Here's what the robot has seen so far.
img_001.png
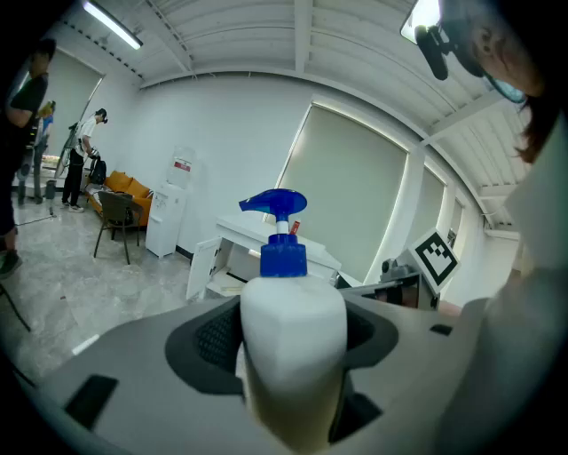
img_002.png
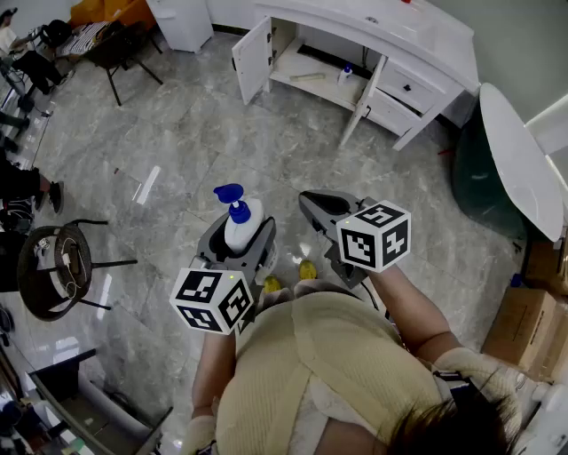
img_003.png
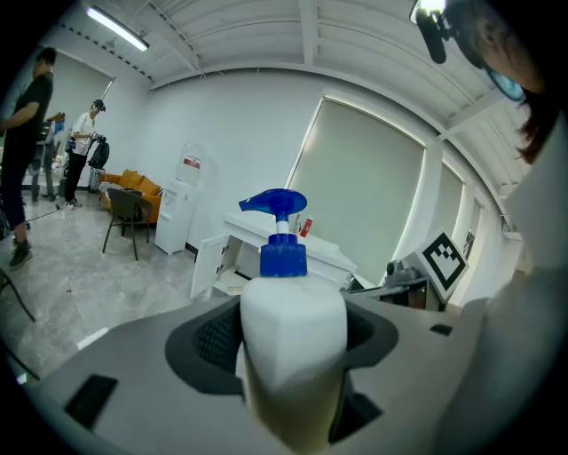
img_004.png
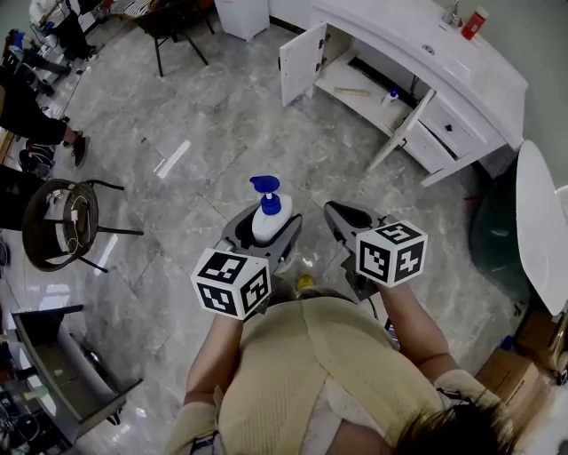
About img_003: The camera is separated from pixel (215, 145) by 142.5 cm.
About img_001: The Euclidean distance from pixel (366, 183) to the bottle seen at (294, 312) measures 196.0 cm.
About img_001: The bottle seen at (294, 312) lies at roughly 7.3 cm from the camera.
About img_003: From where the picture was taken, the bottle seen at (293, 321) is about 7.0 cm away.
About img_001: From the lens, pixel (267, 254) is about 9.7 cm away.
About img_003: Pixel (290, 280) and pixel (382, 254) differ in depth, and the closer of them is pixel (290, 280).
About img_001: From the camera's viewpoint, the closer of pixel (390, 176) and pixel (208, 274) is pixel (208, 274).
